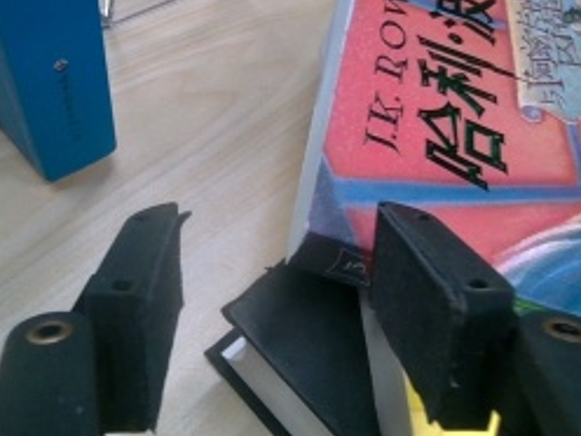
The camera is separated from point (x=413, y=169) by 11.1cm.
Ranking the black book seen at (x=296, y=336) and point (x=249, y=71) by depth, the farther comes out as point (x=249, y=71).
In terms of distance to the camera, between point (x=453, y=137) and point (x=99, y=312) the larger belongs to point (x=453, y=137).
